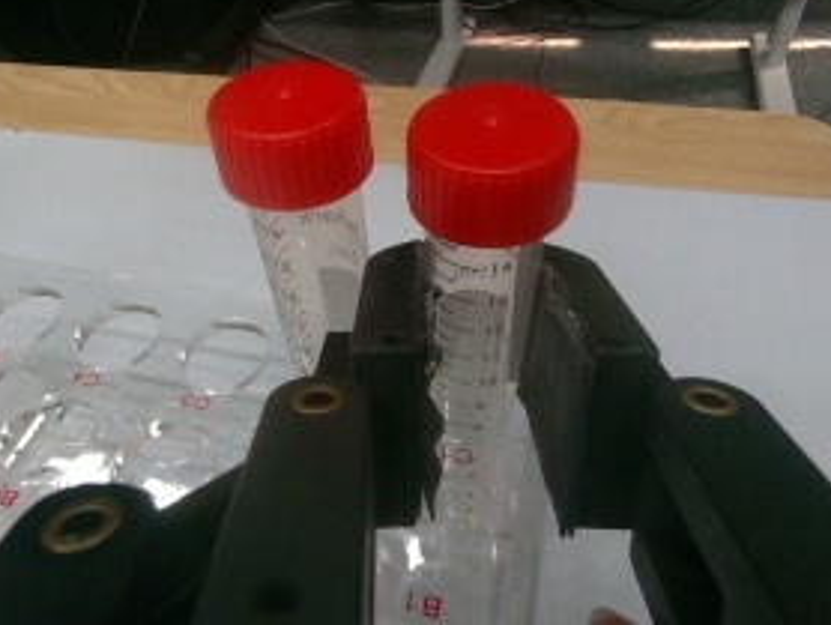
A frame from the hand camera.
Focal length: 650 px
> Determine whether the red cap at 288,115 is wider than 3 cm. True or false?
False.
